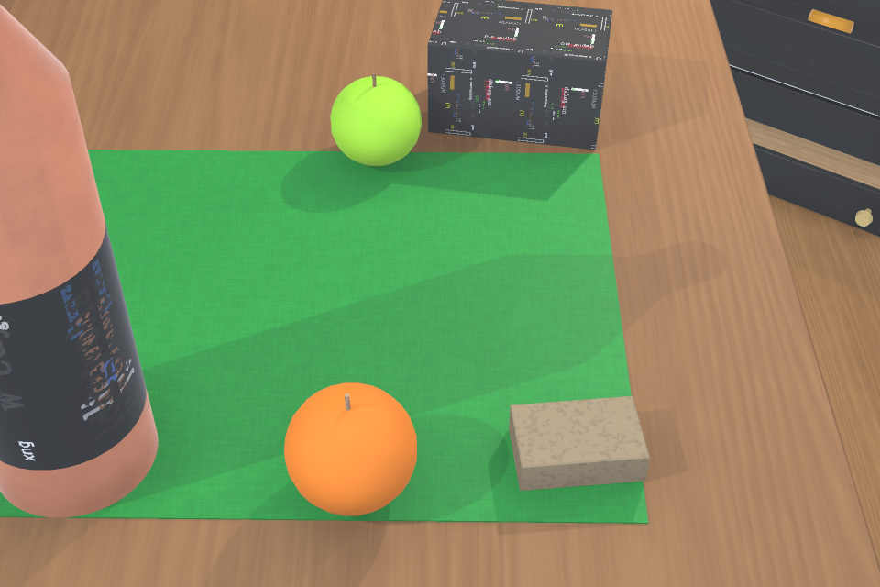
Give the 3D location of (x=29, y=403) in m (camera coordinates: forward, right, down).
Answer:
(0.576, -0.192, 0.051)

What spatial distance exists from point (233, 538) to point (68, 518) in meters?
0.088

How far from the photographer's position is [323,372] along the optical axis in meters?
0.713

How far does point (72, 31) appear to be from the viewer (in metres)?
0.977

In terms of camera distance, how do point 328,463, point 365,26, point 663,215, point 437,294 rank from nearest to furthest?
point 328,463, point 437,294, point 663,215, point 365,26

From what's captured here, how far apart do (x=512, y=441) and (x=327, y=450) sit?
0.380 feet

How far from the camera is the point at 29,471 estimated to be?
0.613 m

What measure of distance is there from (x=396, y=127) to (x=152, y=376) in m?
0.234

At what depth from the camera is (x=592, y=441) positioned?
64.9cm

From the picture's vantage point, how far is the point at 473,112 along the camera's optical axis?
86.2cm

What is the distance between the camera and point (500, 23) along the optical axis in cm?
84.9

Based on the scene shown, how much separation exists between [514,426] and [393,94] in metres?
0.269

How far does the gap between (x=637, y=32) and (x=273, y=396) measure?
1.509ft

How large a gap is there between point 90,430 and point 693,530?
0.310 metres

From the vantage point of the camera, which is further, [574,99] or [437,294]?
[574,99]

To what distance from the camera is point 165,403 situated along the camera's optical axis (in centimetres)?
69.6

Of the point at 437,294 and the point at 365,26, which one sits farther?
the point at 365,26

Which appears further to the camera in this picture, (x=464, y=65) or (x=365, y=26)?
(x=365, y=26)

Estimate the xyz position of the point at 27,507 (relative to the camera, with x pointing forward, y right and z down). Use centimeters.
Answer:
(63.8, -21.4, 11.1)

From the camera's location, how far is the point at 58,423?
1.936 feet

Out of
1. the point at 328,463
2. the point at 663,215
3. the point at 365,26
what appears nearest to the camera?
the point at 328,463

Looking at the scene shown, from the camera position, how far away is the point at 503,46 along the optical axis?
828 millimetres

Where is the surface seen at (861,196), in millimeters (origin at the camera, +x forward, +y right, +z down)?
(2024, 694, -159)
